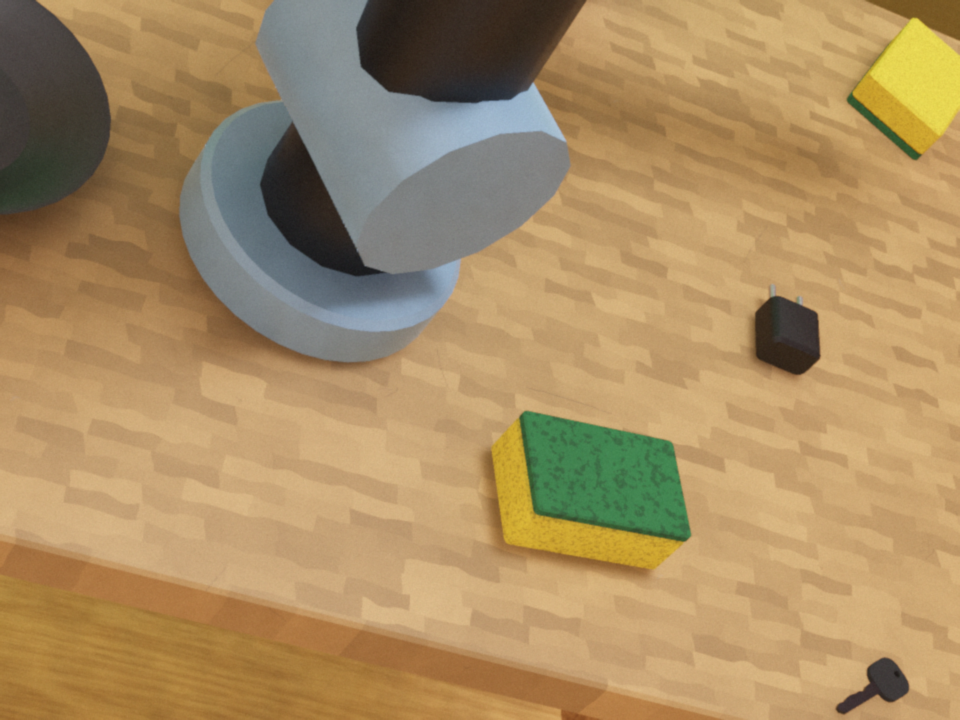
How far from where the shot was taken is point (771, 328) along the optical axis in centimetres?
115.4

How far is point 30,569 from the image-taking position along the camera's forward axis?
2.872 ft

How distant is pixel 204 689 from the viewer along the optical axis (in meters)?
1.967

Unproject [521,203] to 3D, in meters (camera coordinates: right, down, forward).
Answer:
(0.020, -0.074, 0.962)

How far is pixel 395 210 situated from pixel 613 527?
0.195 metres

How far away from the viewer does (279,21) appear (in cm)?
94.0

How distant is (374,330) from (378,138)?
0.392 ft

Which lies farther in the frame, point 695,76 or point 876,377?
point 695,76

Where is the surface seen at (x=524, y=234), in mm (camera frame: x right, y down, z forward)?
(25, -69, 1126)

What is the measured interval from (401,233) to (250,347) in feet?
0.338

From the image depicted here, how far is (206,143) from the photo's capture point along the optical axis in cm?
100.7

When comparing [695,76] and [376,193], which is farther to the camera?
[695,76]

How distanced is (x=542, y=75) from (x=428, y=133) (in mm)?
336

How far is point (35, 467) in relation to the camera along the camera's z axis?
34.77 inches

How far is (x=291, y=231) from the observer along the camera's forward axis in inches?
38.58

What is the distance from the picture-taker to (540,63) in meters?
0.901

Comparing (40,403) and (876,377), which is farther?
(876,377)
